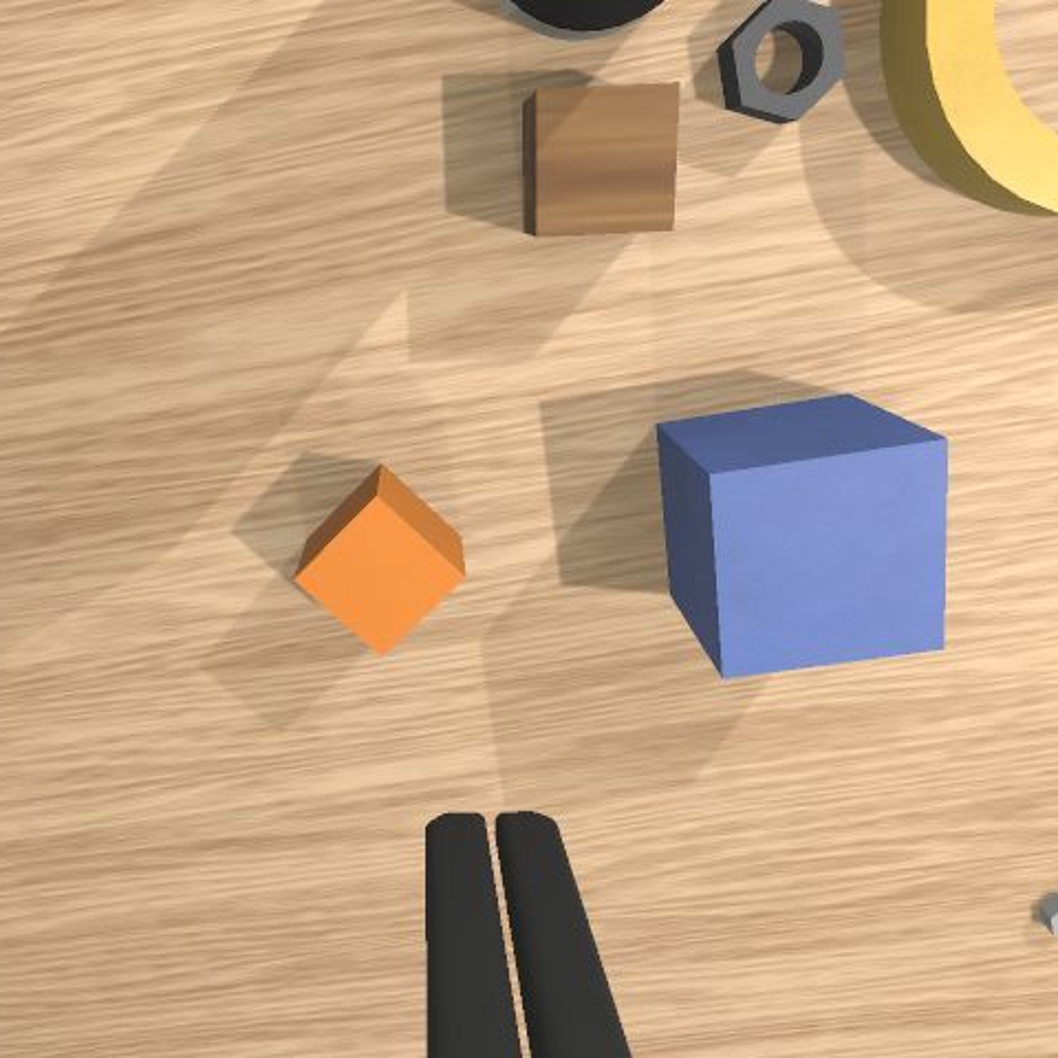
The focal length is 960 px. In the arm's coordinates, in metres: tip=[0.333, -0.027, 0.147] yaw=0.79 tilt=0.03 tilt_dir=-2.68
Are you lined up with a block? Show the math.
Block: at (382, 560)
Spot straight below the gripper: (445, 428)
Error right in the picture: about -0.019 m
Error up in the picture: about -0.030 m
Picture right, in the arm's axes = (cos(yaw), sin(yaw)) = (cos(0.79), sin(0.79)) = (0.704, 0.710)
Picture up, in the arm's axes = (-sin(yaw), cos(yaw)) = (-0.710, 0.704)
Move = error right * picture right + error up * picture up = -0.019 * (0.704, 0.710) + (-0.030) * (-0.710, 0.704) = (0.008, -0.035) m
New position = tip + move = (0.333, -0.027) + (0.008, -0.035) = (0.341, -0.062) m
Length of the move = sqrt(0.008^2 + (-0.035)^2) = 0.036 m
Lined up (within 0.02 m)? 0.036 >= 0.02, so no
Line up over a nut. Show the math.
Nut: at (814, 71)
Spot straight below the gripper: (445, 428)
Error right in the picture: about 0.091 m
Error up in the picture: about 0.093 m
Picture right, in the arm's axes = (cos(yaw), sin(yaw)) = (cos(0.79), sin(0.79)) = (0.704, 0.710)
Picture up, in the arm's axes = (-sin(yaw), cos(yaw)) = (-0.710, 0.704)
Move = error right * picture right + error up * picture up = 0.091 * (0.704, 0.710) + 0.093 * (-0.710, 0.704) = (-0.002, 0.130) m
New position = tip + move = (0.333, -0.027) + (-0.002, 0.130) = (0.331, 0.103) m
Length of the move = sqrt((-0.002)^2 + 0.130^2) = 0.130 m
Lined up before the move (within 0.02 m)? 0.130 >= 0.02, so no
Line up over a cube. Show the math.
Cube: at (600, 159)
Spot straight below the gripper: (445, 428)
Error right in the picture: about 0.034 m
Error up in the picture: about 0.072 m
Picture right, in the arm's axes = (cos(yaw), sin(yaw)) = (cos(0.79), sin(0.79)) = (0.704, 0.710)
Picture up, in the arm's axes = (-sin(yaw), cos(yaw)) = (-0.710, 0.704)
Move = error right * picture right + error up * picture up = 0.034 * (0.704, 0.710) + 0.072 * (-0.710, 0.704) = (-0.027, 0.075) m
New position = tip + move = (0.333, -0.027) + (-0.027, 0.075) = (0.306, 0.048) m
Length of the move = sqrt((-0.027)^2 + 0.075^2) = 0.080 m
Lined up before the move (within 0.02 m)? 0.080 >= 0.02, so no
